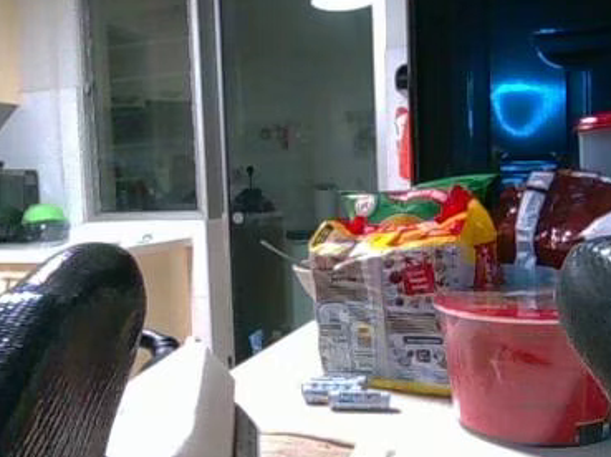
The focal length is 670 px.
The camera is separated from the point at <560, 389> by 0.398 metres.
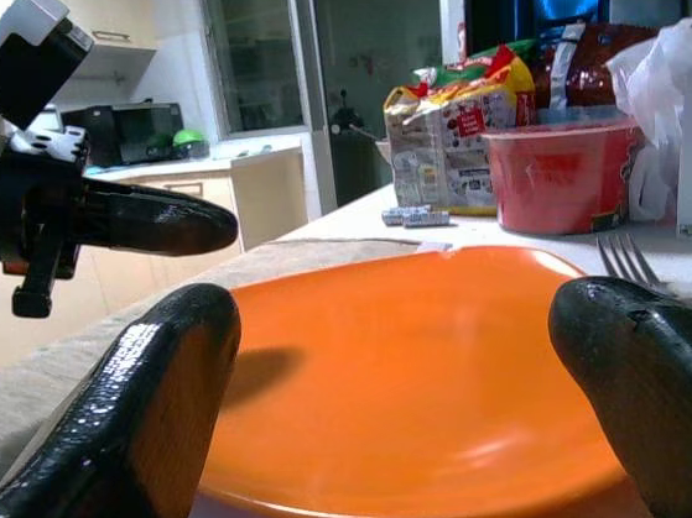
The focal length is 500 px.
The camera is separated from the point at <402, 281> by 0.288 metres.
